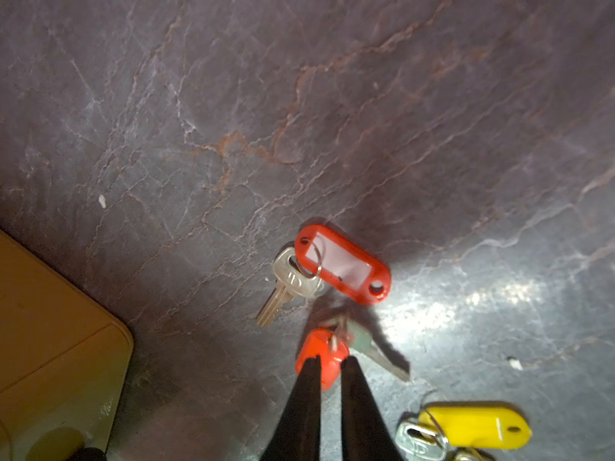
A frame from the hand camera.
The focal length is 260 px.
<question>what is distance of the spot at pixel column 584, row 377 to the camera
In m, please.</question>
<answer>0.101 m.</answer>
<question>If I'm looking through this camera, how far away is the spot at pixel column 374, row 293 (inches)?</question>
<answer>4.7 in.</answer>
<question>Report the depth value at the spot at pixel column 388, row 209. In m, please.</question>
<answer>0.109 m.</answer>
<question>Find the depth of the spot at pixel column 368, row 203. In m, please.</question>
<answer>0.111 m.</answer>
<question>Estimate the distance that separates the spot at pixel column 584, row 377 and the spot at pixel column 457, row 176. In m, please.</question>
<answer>0.096 m.</answer>
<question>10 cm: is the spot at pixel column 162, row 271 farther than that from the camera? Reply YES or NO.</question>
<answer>YES.</answer>
